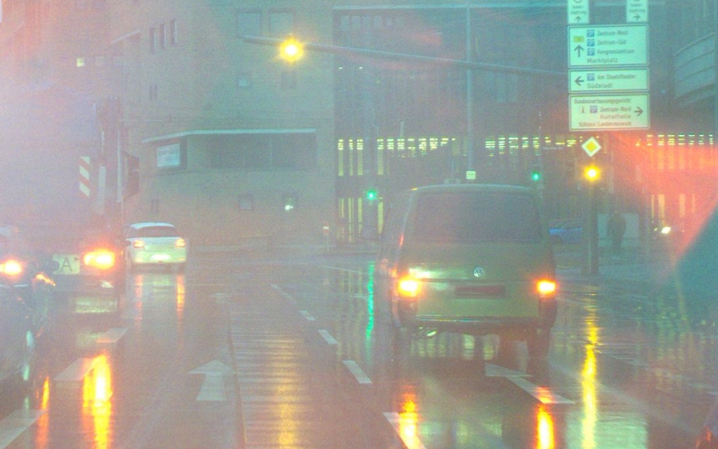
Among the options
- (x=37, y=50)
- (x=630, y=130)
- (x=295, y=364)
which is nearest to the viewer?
(x=295, y=364)

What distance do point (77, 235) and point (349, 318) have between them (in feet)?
27.8

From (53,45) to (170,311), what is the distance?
4.18 m

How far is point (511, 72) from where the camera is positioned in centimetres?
5653

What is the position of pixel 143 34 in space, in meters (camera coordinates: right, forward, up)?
(-3.13, 29.52, 2.75)

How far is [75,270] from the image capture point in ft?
96.0

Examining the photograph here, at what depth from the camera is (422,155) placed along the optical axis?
2236 inches

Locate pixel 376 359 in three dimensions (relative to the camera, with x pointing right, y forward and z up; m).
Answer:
(0.19, 21.81, -1.44)

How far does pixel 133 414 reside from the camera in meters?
29.3

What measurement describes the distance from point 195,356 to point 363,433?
8.23 meters

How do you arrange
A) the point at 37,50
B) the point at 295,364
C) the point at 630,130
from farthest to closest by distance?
the point at 630,130
the point at 37,50
the point at 295,364

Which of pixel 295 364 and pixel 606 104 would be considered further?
pixel 606 104

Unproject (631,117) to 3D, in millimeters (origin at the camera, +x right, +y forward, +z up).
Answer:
(7474, 56149, 2915)

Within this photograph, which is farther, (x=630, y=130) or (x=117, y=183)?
(x=630, y=130)

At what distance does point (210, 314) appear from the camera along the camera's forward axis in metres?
29.6

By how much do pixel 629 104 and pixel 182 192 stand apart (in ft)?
93.7

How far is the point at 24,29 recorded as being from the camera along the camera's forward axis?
29.2 metres

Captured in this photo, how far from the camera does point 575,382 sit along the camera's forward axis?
56.4 meters

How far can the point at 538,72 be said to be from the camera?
56.4 m

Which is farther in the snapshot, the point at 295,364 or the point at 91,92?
the point at 91,92

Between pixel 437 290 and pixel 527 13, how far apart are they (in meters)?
35.7

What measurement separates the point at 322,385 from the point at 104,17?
9.71m

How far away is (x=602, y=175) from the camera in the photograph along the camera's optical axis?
5642 centimetres
